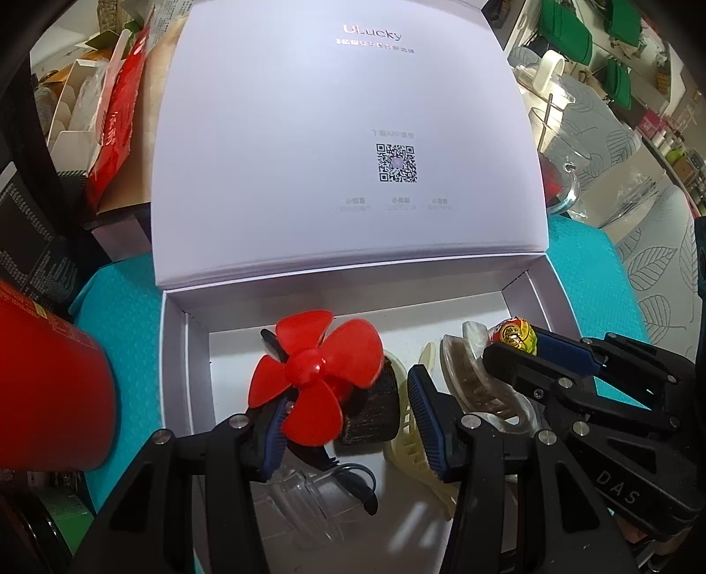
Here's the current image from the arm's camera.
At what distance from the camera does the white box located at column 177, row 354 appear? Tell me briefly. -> Estimated at 10.0 cm.
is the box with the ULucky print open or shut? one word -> Open
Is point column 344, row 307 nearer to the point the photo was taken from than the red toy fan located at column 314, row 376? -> no
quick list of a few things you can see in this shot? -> red propeller, clear plastic piece, black grippers, QR code
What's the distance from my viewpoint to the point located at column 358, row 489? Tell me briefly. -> 10.7 cm, roughly.
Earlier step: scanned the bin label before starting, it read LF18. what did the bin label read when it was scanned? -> The bin label read LF18.
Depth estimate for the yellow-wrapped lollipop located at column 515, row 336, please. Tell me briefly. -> That's 11.9 cm.
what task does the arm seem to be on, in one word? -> Sorting
